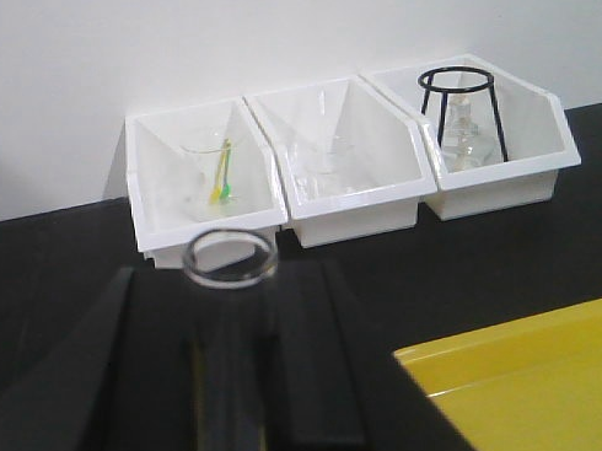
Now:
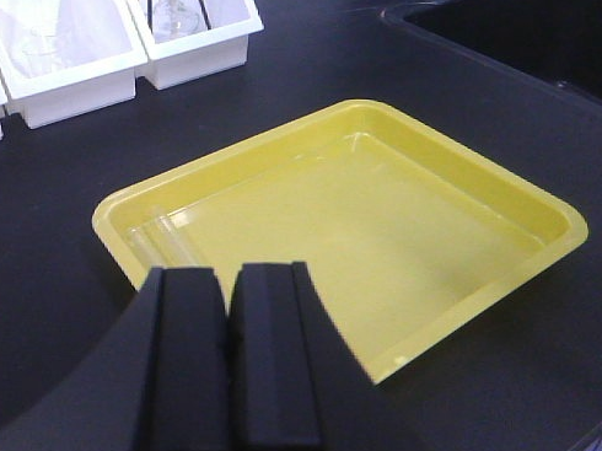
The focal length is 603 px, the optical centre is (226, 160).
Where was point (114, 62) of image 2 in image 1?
[400, 189]
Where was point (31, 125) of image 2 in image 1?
[304, 245]
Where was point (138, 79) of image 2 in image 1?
[419, 206]
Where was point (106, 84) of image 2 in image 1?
[388, 210]
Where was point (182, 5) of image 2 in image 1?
[476, 128]
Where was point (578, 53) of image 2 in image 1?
out of view
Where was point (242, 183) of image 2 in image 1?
[559, 361]
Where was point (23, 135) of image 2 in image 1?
[296, 254]
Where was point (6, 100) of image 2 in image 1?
[287, 219]
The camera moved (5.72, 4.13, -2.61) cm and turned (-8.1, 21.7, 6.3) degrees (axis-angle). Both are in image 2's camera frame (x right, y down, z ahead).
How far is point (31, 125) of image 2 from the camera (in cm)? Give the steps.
In image 1: (304, 245)
Lens distortion: small
Without the rotation = (304, 245) rotated by (8.1, -21.7, -6.3) degrees = (77, 163)
Disparity in x = 77 - 31 = 46 px
Pixels from centre = 77 - 226 = -149 px
Depth = (focal length × move right - pixels from centre × move ahead) / disparity = (603 × 5.72 - (-149) × (-2.61)) / 46 = (3449.16 - 388.89) / 46 = 3060.27 / 46 = 66.5 cm
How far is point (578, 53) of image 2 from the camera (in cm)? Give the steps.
In image 1: out of view, so can't triangulate
Estimated depth ≈ 116.8 cm
